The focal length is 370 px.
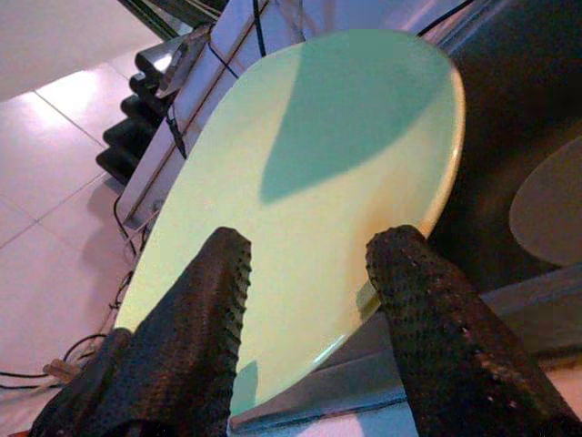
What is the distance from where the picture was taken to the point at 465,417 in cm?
6.2

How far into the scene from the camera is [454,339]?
64 mm

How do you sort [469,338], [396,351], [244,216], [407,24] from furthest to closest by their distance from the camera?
1. [407,24]
2. [244,216]
3. [396,351]
4. [469,338]

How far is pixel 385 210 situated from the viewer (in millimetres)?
134

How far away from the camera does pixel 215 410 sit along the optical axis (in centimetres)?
6.6

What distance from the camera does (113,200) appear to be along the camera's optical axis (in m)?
0.915

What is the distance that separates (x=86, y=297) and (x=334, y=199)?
80.3 cm

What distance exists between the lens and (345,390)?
131 mm

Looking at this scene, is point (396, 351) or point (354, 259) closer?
point (396, 351)

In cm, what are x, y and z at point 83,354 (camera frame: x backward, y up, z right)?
(-72.3, -28.1, -41.5)

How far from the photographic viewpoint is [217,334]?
0.067 m

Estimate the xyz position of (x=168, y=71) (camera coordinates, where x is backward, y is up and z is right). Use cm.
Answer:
(-54.2, 21.1, -18.2)

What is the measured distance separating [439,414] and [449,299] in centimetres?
2.1

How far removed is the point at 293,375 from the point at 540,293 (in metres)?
0.078

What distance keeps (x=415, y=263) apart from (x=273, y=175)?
155 millimetres

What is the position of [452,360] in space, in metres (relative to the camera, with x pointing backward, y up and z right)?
(-0.064, -0.026, 0.028)

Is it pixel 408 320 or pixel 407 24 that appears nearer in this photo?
pixel 408 320

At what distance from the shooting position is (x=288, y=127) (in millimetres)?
228

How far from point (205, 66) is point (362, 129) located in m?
0.455

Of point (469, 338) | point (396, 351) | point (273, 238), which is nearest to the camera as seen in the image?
point (469, 338)

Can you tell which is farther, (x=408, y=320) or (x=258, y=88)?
(x=258, y=88)

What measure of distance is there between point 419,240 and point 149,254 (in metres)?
0.226

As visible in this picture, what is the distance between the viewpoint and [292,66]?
0.231 meters
